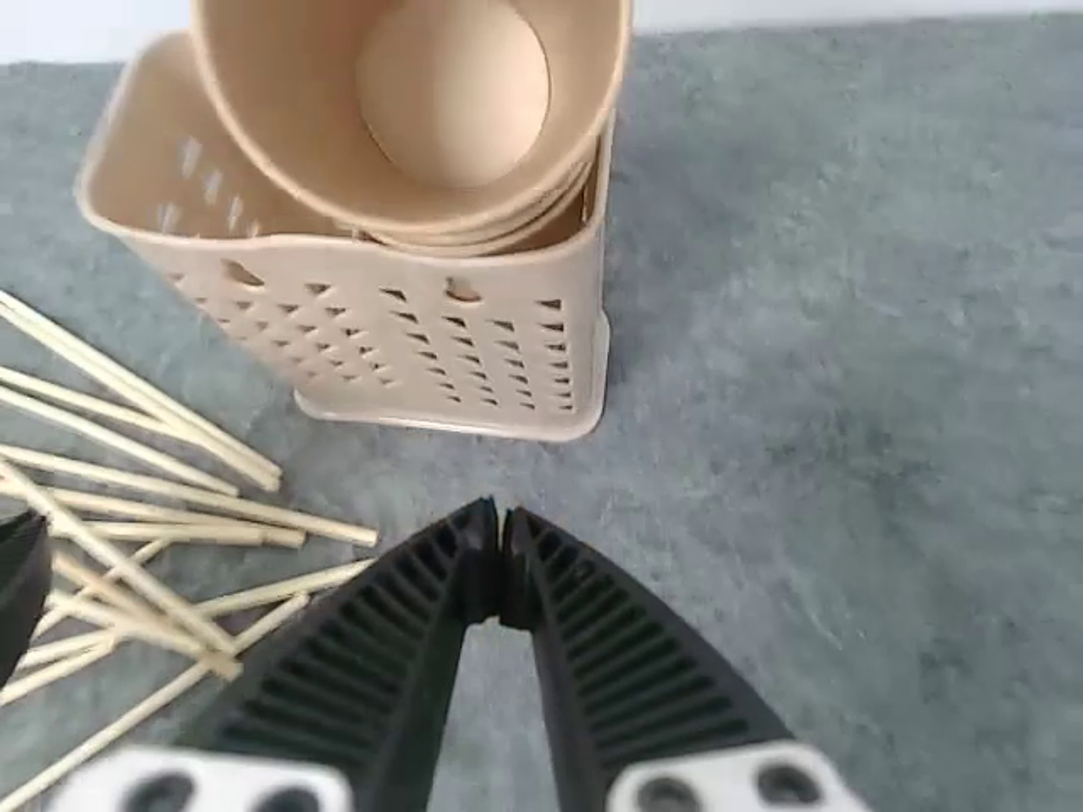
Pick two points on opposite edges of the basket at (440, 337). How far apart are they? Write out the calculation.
True size ~ 14.8 cm
Edge pixels: (77, 187), (599, 301)
Size in the image = sqrt((599 - 77)**2 + (301 - 187)**2) = 534 px
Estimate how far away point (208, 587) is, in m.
0.329
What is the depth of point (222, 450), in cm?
35.2
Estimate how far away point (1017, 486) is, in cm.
32.4
